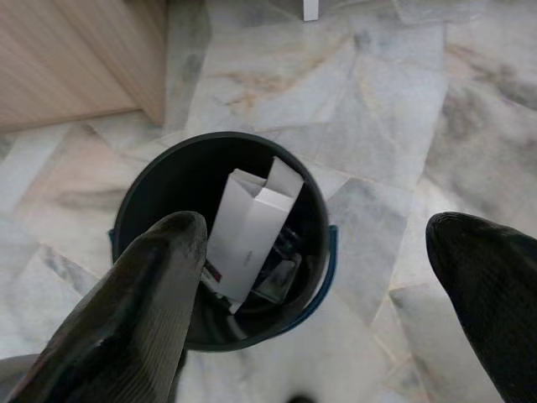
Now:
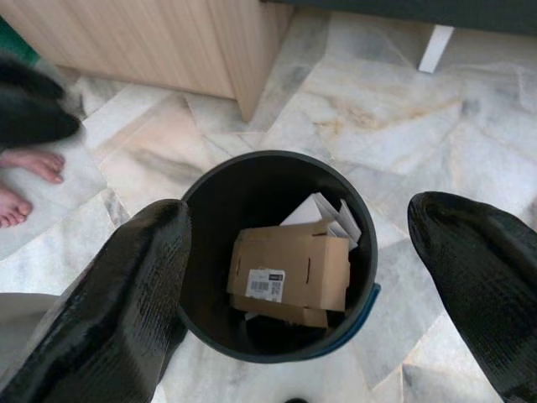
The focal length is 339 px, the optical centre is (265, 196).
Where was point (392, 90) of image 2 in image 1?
[287, 47]
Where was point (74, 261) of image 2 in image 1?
[35, 334]
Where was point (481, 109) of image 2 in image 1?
[371, 38]
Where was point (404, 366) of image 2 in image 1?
[390, 292]
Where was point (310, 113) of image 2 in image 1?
[219, 96]
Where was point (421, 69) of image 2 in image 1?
[306, 18]
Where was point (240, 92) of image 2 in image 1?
[141, 98]
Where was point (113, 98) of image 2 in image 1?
[10, 152]
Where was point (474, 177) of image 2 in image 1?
[388, 101]
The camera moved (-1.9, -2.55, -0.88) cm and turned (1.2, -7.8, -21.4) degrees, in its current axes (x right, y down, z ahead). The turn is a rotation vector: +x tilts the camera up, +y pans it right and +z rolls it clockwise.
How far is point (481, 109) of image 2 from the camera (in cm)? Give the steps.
Same point in image 1: (371, 38)
Lens distortion: small
Corrected for the turn = (371, 38) rotated by (-1.2, 7.8, 21.4) degrees = (475, 97)
Shift in y = 97 - 109 = -12 px
Pixels from centre = 97 - 196 = -99 px
Depth = (focal length * move down - pixels from centre * move ahead) / shift = (339 * (-2.55) - (-99) * (-0.88)) / (-12) = (-864.45 - 87.12) / (-12) = -951.57 / (-12) = 79.3 cm
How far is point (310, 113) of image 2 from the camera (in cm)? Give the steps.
Same point in image 1: (219, 96)
Lens distortion: small
Corrected for the turn = (219, 96) rotated by (-1.2, 7.8, 21.4) degrees = (302, 102)
Shift in y = 102 - 113 = -11 px
Pixels from centre = 102 - 196 = -94 px
Depth = (focal length * move down - pixels from centre * move ahead) / shift = (339 * (-2.55) - (-94) * (-0.88)) / (-11) = (-864.45 - 82.72) / (-11) = -947.17 / (-11) = 86.1 cm
